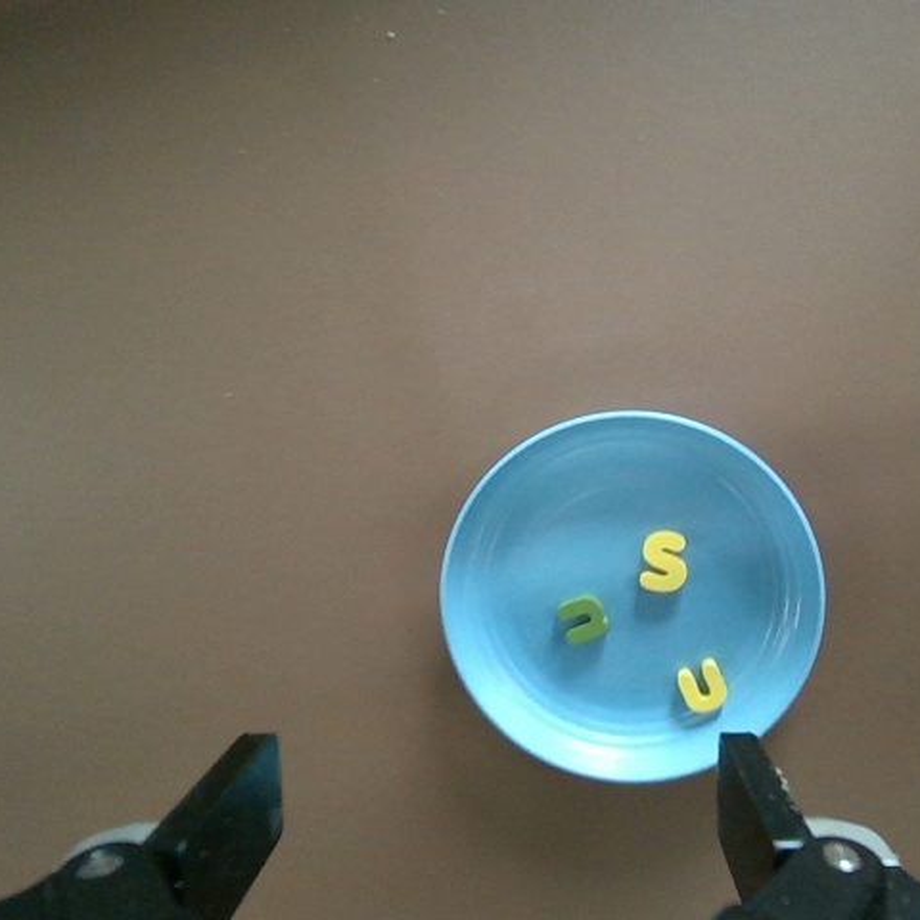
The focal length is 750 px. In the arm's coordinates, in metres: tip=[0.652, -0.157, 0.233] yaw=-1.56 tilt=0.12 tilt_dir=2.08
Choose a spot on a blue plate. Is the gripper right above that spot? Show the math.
Blue plate: at (552, 528)
Spot straight below the gripper: (575, 520)
Gap right in the image ≈ -0.012 m
Gap up in the image ≈ -0.004 m
Image right, in the arm's axes = (cos(yaw), sin(yaw)) = (cos(-1.56), sin(-1.56)) = (0.011, -1.000)
Image up, in the arm's axes = (-sin(yaw), cos(yaw)) = (1.000, 0.011)
Move = gap right × image right + gap up × image up = -0.012 × (0.011, -1.000) + (-0.004) × (1.000, 0.011) = (-0.004, 0.012) m
New position = tip + move = (0.652, -0.157) + (-0.004, 0.012) = (0.648, -0.145) m
Length of the move = √((-0.004)² + 0.012²) = 0.013 m
Lined up (within 0.02 m)? 0.013 < 0.02, so yes
